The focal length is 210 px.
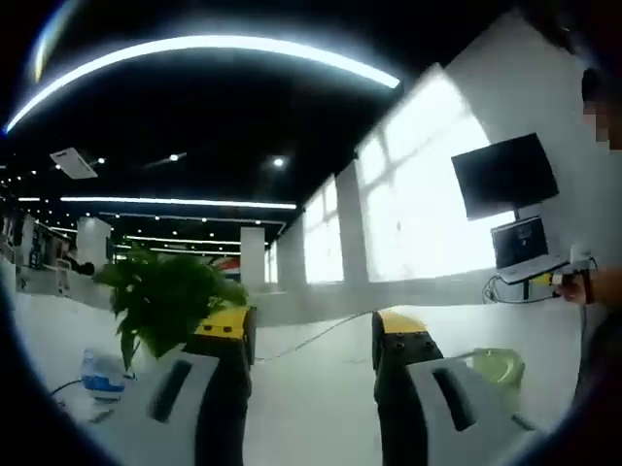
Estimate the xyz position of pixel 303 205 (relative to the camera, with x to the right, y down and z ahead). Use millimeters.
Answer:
(-316, -376, 4568)

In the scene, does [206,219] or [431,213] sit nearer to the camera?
[431,213]

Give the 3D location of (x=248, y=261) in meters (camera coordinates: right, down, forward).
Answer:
(-1.825, 1.036, 5.113)

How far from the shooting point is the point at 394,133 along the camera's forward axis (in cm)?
205.9

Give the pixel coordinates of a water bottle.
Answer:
(100, 377)

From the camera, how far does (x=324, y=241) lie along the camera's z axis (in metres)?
3.638

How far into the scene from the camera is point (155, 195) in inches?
127.03

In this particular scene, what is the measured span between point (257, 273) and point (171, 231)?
275.6 cm

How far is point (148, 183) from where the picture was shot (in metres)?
2.843

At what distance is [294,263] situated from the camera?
508.9cm

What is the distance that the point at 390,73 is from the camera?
1.458 m

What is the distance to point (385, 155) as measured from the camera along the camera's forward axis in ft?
7.247

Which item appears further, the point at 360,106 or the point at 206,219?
the point at 206,219

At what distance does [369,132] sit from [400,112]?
619 millimetres

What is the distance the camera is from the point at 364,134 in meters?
2.615

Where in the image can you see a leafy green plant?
[165, 296]

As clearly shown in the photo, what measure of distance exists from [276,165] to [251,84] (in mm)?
1500

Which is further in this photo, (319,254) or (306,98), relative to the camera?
(319,254)

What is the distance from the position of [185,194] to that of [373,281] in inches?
146.82
